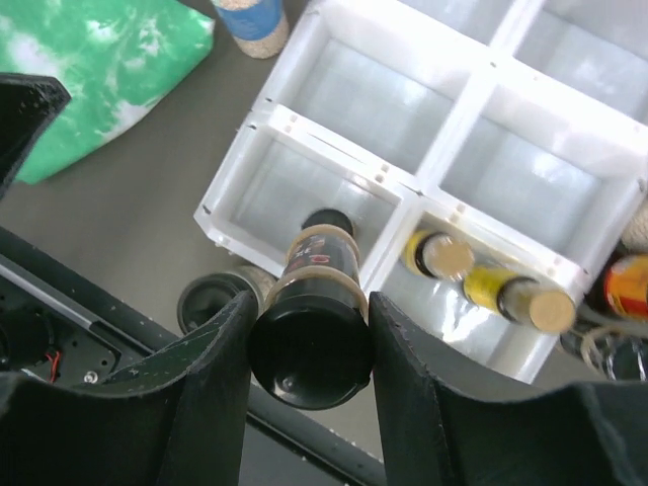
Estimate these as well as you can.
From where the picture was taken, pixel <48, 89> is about 18.8 centimetres away.
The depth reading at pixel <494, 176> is 39.5 centimetres.
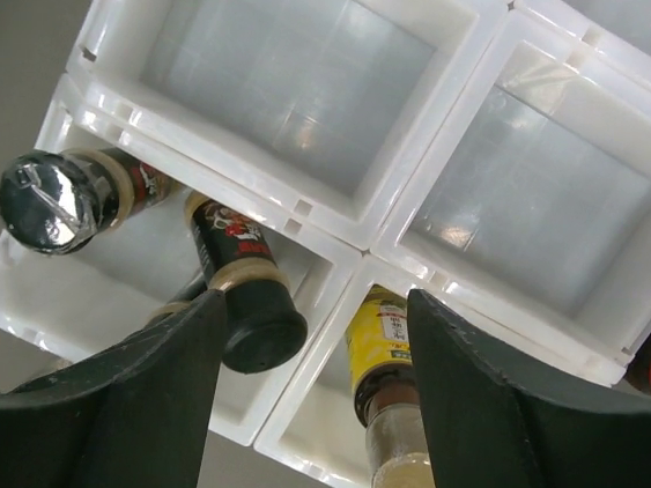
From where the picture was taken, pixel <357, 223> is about 20.6 centimetres away.
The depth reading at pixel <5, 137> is 27.6 centimetres.
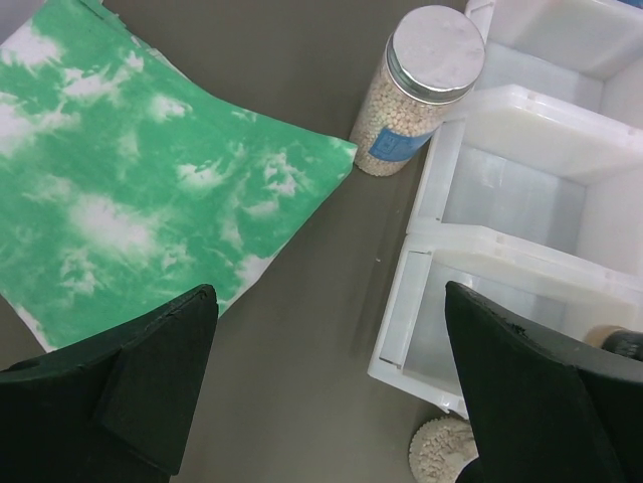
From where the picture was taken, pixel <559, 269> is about 28.7 centimetres away.
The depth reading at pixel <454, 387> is 31.1 centimetres.
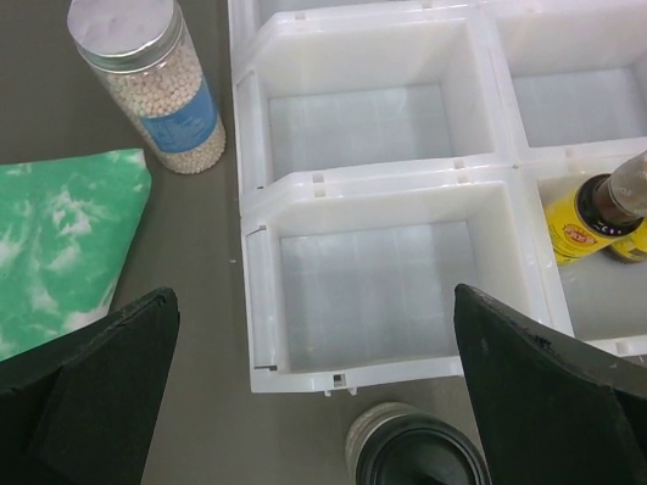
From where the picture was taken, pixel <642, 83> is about 39.6 centimetres away.
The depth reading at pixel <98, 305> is 32.3 centimetres.
